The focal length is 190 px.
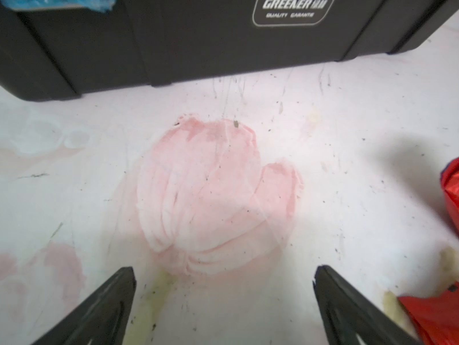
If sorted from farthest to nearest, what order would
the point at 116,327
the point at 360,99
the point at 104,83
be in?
the point at 360,99, the point at 104,83, the point at 116,327

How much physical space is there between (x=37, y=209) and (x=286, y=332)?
0.156 meters

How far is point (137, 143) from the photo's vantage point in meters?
0.137

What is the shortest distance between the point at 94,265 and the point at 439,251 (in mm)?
216

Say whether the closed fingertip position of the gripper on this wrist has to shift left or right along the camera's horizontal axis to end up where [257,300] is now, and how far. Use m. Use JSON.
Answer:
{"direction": "right", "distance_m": 0.018}

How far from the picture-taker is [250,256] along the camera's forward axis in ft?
0.384

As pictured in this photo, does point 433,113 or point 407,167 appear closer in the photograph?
point 407,167

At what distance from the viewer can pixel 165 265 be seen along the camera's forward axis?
0.110 m

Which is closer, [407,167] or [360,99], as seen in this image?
[407,167]

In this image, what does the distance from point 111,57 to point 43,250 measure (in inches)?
4.55

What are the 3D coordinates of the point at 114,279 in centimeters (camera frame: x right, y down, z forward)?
(-5.0, 4.3, 8.3)

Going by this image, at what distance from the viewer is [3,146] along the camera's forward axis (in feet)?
0.408

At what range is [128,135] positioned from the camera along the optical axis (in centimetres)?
13.8

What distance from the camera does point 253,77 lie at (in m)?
0.177

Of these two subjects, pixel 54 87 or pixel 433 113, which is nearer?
pixel 54 87

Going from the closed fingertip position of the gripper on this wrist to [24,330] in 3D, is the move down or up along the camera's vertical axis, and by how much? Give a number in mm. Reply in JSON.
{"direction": "down", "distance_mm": 23}

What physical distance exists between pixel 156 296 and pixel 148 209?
4.5 cm

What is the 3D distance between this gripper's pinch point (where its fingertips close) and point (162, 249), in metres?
0.041

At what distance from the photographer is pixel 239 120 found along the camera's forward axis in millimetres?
156

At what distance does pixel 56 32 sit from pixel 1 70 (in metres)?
0.046

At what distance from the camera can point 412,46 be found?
210 mm

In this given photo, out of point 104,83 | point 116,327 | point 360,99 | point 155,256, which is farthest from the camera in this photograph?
point 360,99

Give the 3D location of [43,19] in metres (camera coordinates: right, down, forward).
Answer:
(-0.095, -0.072, 0.094)

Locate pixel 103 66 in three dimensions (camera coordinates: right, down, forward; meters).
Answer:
(-0.086, -0.068, 0.128)

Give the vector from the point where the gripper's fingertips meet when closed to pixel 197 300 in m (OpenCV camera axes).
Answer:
(-0.015, 0.016, 0.009)

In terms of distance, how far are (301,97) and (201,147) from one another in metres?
0.102

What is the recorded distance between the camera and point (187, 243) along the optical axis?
0.380 ft
